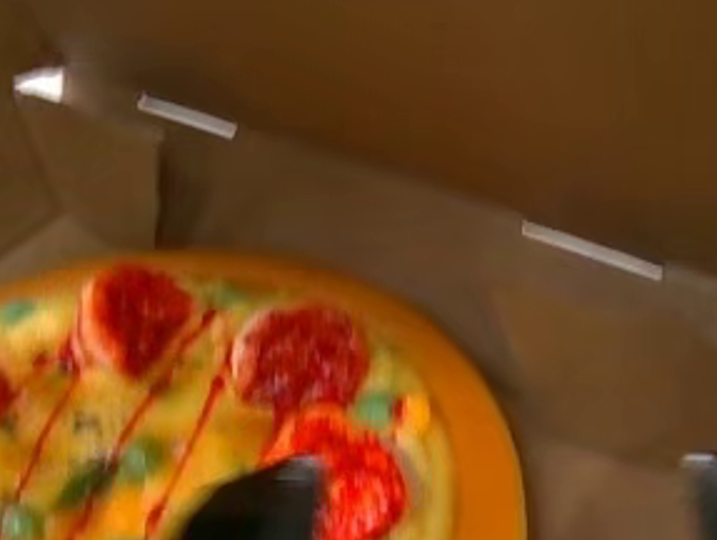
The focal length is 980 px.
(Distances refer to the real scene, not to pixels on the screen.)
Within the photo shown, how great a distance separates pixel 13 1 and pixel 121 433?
11.6 centimetres

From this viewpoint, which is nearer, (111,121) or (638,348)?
(638,348)

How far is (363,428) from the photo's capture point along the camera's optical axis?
20.3cm

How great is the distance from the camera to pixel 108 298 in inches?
9.22

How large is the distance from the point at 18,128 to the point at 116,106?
35mm

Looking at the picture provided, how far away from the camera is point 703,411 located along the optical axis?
0.636 ft

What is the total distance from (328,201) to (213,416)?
2.55 inches

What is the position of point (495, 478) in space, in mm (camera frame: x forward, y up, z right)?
(192, -42, 28)

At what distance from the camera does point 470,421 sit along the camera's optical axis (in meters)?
0.205

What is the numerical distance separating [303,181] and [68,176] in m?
0.080

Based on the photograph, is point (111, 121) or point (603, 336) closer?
point (603, 336)

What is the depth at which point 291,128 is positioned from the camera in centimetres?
24.0

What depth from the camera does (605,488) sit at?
211 millimetres

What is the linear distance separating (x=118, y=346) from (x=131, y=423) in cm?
2.2

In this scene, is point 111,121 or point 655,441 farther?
point 111,121

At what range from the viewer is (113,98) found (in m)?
0.271

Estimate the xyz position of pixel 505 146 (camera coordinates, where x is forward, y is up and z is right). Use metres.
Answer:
(0.195, 0.024, 0.029)

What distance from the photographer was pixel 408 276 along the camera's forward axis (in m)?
0.240

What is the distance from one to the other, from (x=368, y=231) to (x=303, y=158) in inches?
0.93

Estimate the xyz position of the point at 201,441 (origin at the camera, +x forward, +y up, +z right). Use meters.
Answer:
(0.206, -0.036, -0.033)

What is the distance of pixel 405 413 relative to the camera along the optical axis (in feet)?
0.673
